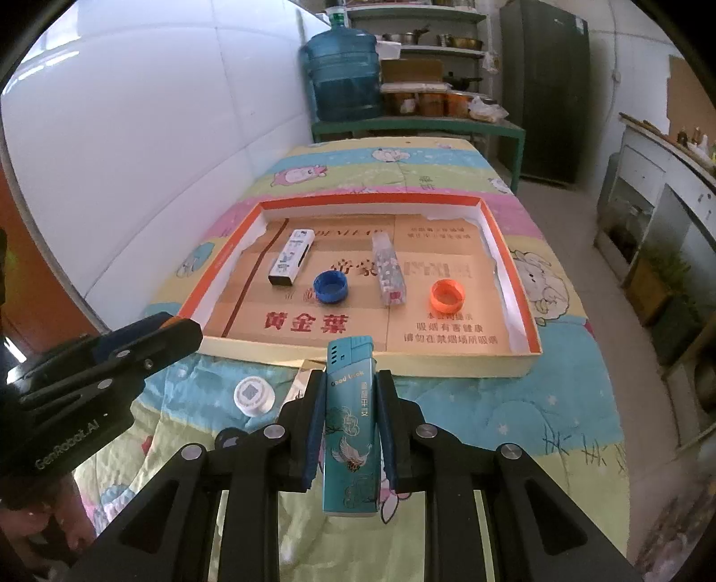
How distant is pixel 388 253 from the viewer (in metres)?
0.249

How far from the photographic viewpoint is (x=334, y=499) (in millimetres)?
89

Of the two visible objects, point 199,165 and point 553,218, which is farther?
point 553,218

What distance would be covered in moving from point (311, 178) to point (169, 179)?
0.843 feet

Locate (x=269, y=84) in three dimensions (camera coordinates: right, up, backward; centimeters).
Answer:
(-21.9, 57.9, -52.4)

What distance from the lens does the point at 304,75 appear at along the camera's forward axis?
0.732 m

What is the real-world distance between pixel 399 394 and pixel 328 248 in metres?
0.179

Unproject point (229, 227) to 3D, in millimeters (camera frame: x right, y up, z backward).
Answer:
(-189, 121, -380)

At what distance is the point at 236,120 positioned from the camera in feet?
1.422

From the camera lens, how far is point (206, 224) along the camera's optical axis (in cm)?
40.2

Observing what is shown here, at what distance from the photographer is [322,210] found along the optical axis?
1.138 feet

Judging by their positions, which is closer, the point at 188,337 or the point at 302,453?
the point at 302,453

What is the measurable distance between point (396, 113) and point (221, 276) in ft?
3.122

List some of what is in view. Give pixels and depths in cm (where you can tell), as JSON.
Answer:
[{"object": "teal lighter", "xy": [351, 425], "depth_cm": 10.7}, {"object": "gold box", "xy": [302, 387]}]

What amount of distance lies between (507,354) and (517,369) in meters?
0.025

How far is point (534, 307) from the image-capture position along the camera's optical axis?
217mm

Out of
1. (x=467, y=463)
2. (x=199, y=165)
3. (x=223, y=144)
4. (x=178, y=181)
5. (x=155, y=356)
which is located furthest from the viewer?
(x=223, y=144)

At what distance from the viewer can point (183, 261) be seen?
33.6cm
